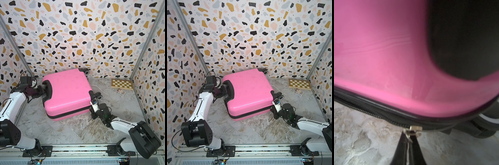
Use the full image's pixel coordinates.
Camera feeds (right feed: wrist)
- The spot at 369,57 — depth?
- About 2.4 inches
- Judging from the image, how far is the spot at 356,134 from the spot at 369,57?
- About 7.2 inches
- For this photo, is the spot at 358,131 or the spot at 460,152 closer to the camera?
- The spot at 460,152
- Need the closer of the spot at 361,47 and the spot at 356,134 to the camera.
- The spot at 361,47
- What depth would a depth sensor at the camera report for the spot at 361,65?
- About 2.6 inches
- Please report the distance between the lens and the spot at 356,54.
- About 2.4 inches
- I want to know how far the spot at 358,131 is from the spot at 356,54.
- About 6.9 inches
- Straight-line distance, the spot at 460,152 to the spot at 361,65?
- About 7.1 inches
